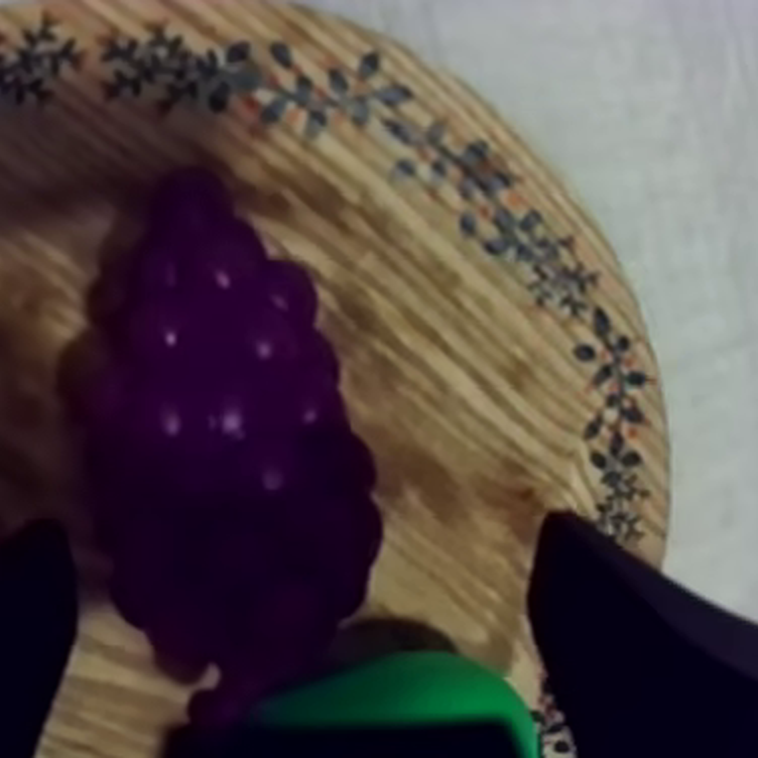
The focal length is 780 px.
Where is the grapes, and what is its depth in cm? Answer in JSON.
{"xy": [224, 434], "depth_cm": 16.0}
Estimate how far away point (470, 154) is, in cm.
20.5
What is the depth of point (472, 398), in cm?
22.2
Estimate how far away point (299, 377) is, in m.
0.17
